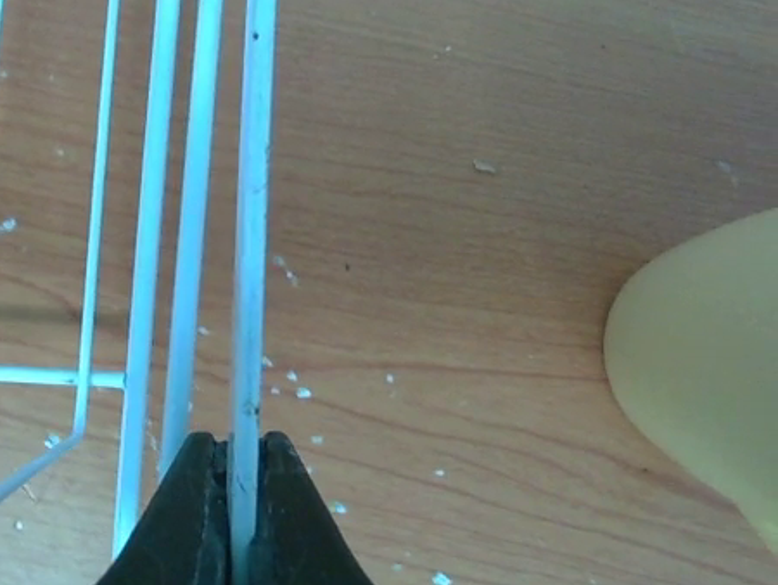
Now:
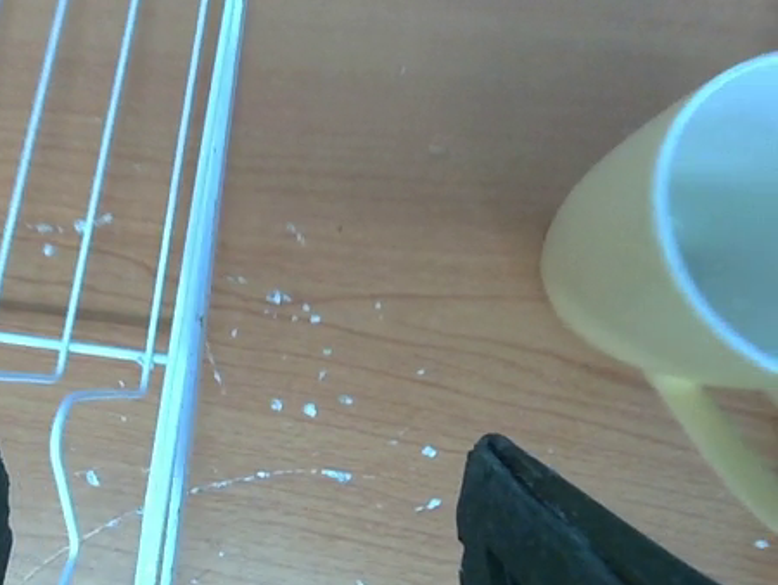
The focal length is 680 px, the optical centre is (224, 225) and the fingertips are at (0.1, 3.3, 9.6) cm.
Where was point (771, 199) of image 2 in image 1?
out of view
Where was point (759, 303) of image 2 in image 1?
out of view
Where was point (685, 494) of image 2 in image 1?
out of view
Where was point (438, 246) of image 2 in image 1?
[475, 301]
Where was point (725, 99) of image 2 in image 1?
out of view
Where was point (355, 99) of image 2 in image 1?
[380, 80]
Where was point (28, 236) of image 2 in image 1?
out of view
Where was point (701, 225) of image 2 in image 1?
out of view
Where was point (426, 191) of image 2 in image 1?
[466, 222]
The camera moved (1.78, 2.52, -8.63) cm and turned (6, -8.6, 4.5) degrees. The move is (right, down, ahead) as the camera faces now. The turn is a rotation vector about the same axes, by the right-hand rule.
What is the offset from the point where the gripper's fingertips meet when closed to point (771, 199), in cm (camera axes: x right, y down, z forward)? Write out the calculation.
In image 1: out of view, so can't triangulate
Depth by eye ≈ 21.4 cm
Right of the camera ≈ 17.5 cm
Down from the camera ≈ -0.8 cm
Offset = (right, down, depth) - fingertips = (17.5, -0.8, 21.4) - (0.1, 3.3, 9.6) = (17.4, -4.1, 11.8) cm
Would the fingertips close on that exact spot? no
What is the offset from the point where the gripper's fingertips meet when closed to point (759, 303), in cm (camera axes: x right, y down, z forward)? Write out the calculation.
In image 1: out of view, so can't triangulate
Depth by eye ≈ 22.5 cm
Right of the camera ≈ 18.0 cm
Down from the camera ≈ 2.6 cm
Offset = (right, down, depth) - fingertips = (18.0, 2.6, 22.5) - (0.1, 3.3, 9.6) = (17.9, -0.7, 12.9) cm
Would the fingertips close on that exact spot? no
